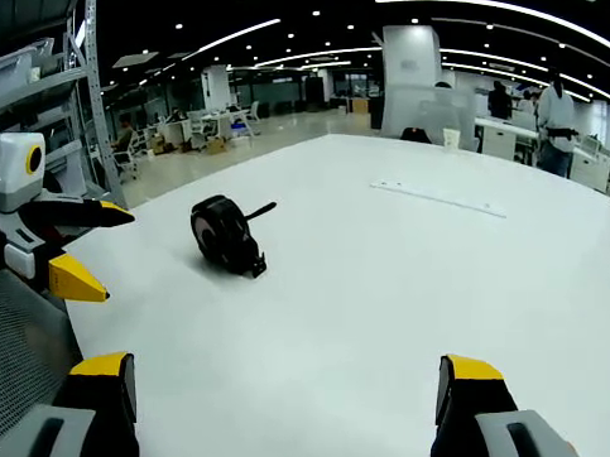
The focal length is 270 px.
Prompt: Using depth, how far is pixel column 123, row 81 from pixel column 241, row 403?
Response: 265.9in

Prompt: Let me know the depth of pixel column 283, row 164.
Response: 29.1in

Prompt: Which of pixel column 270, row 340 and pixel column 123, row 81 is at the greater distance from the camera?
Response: pixel column 123, row 81

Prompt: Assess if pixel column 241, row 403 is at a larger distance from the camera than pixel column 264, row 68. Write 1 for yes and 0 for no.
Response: 0

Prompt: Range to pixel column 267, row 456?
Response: 5.1in

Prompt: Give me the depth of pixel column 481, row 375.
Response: 3.0in

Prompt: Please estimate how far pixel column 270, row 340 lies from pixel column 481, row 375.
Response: 7.3in

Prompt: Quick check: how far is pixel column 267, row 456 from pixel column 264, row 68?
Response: 248.7in

